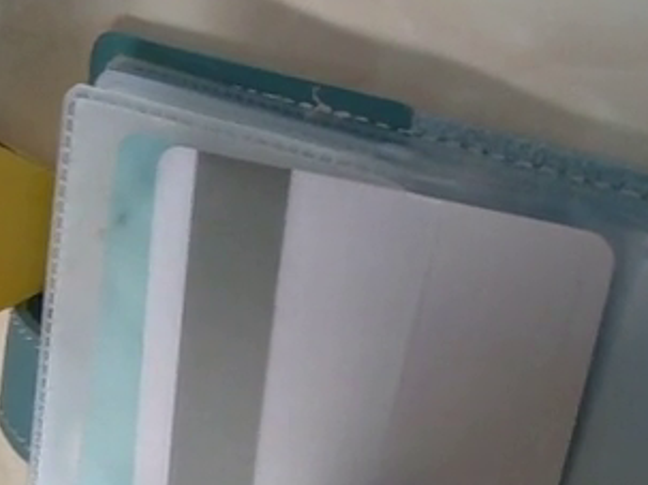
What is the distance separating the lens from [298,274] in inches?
4.01

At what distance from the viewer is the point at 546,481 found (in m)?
0.09

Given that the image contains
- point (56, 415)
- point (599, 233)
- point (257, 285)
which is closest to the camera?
point (599, 233)

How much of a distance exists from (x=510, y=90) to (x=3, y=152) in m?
0.07

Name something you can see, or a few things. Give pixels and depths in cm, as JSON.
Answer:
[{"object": "white-grey card", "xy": [373, 383], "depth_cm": 9.6}, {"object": "teal strip", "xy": [108, 468], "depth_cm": 12.0}]

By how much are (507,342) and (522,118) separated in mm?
28

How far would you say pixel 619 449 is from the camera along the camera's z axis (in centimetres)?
8.1

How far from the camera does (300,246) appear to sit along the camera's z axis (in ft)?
0.33

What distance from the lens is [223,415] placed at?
0.356 ft

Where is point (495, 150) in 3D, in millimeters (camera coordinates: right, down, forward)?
(20, -11, 101)

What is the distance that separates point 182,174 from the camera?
0.11 m

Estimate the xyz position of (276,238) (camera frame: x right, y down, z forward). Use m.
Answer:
(-0.006, 0.000, 0.103)

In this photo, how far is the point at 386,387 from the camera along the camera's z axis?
9.5 cm

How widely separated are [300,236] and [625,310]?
3.9 cm

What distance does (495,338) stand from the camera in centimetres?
8.8

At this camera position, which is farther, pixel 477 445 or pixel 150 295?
pixel 150 295

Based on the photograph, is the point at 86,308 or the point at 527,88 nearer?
the point at 527,88

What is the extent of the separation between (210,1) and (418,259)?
56mm
